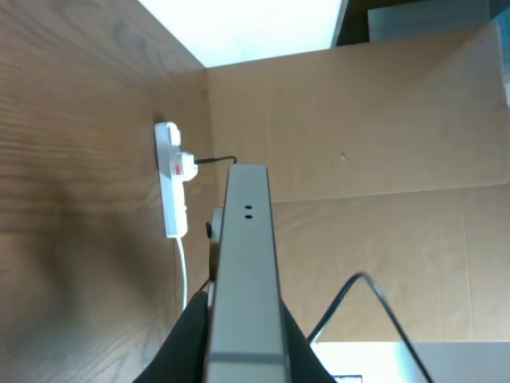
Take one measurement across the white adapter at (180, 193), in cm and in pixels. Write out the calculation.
Actual span ≈ 20.5 cm
Edges: (172, 122), (185, 232)
Span in pixels = √((185 − 172)² + (232 − 122)²) = 111 px
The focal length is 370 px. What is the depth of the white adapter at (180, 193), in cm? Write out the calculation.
Depth = focal length × actual span ÷ span in pixels = 370 × 20.5 ÷ 111 = 68.3 cm
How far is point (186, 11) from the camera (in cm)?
70.3
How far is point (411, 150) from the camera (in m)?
0.975
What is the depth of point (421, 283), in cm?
98.5
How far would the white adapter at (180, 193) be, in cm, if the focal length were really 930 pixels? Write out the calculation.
Depth = focal length × actual span ÷ span in pixels = 930 × 20.5 ÷ 111 = 171.8 cm
